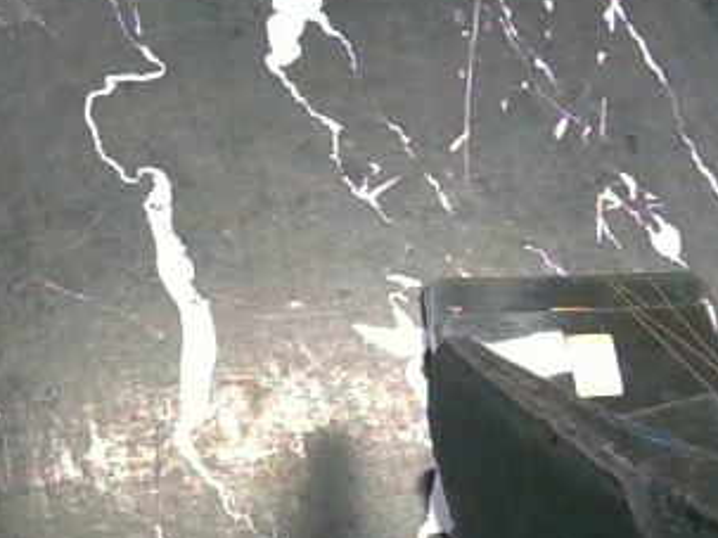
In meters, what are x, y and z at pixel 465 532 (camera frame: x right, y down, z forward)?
(0.013, 0.035, 0.144)

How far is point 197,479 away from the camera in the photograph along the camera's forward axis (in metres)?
0.17

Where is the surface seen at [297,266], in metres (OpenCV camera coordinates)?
(-0.012, 0.000, 0.187)

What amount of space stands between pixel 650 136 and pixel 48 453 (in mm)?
131

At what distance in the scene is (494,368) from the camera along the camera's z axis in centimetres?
13.7

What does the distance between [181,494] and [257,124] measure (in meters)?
0.07

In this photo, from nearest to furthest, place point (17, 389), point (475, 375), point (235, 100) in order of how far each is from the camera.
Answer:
point (475, 375), point (17, 389), point (235, 100)

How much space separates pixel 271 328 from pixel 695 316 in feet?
0.26

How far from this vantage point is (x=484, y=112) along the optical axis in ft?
0.68

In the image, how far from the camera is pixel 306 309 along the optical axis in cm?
18.5

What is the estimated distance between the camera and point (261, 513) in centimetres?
17.2

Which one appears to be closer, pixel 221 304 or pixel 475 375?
pixel 475 375

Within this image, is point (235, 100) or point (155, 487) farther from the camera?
point (235, 100)

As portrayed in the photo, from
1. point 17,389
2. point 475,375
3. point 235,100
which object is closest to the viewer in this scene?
point 475,375

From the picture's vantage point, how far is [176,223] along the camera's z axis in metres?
0.18

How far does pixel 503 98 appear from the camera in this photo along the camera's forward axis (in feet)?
0.69

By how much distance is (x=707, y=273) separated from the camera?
8.24 inches

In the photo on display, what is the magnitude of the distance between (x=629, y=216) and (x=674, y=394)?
3.4cm

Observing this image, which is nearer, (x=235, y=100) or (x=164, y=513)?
(x=164, y=513)

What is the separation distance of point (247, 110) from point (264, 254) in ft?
0.10

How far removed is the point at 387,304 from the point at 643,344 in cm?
4.7

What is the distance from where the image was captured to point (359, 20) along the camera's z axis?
207mm

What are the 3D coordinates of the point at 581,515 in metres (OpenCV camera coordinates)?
(0.021, 0.024, 0.108)
